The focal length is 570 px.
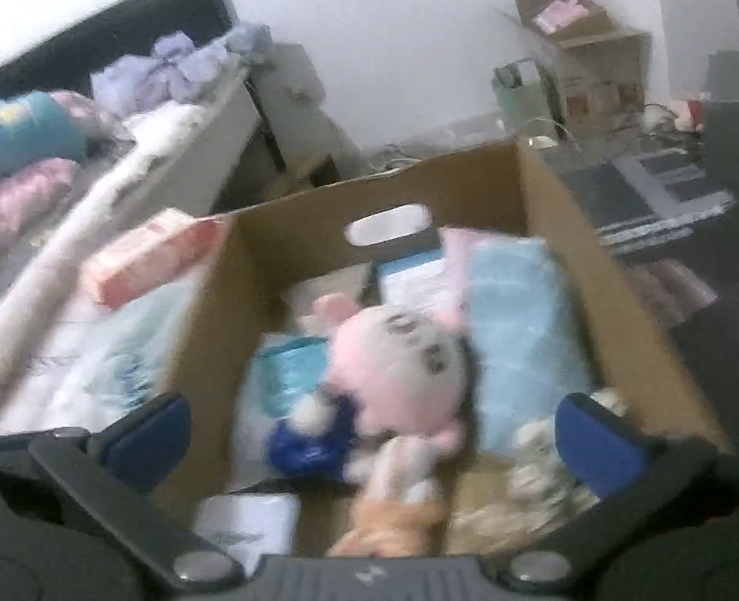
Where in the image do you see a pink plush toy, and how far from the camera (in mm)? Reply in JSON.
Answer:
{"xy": [402, 364], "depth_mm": 364}

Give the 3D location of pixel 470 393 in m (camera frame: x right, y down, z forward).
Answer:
(0.071, 0.065, 0.396)

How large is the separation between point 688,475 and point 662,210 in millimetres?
631

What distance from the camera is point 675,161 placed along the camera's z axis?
2.269 ft

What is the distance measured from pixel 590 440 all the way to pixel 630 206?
61.6cm

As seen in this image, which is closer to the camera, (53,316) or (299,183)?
(53,316)

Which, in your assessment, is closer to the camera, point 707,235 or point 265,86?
point 707,235

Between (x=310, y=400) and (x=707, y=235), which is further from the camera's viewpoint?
(x=707, y=235)

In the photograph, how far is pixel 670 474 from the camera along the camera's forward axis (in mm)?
76

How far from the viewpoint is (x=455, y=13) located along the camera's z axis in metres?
1.83

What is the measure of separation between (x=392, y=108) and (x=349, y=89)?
0.586 ft

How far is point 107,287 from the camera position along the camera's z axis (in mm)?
678

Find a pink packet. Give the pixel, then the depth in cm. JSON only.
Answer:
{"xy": [149, 265], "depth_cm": 70.5}

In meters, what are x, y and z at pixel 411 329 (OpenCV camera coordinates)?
(0.028, 0.019, 0.381)

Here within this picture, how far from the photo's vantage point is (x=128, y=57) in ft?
6.14

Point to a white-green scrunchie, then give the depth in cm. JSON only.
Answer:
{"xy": [538, 455], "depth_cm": 28.7}

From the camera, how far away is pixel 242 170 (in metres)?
1.82

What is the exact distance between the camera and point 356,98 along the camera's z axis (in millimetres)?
2048

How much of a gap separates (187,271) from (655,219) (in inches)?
23.39

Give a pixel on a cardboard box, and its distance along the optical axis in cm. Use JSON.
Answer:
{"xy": [623, 288], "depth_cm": 29.3}

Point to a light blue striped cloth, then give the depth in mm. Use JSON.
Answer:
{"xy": [524, 319], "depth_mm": 378}

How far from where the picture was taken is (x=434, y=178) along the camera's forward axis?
51.0 cm
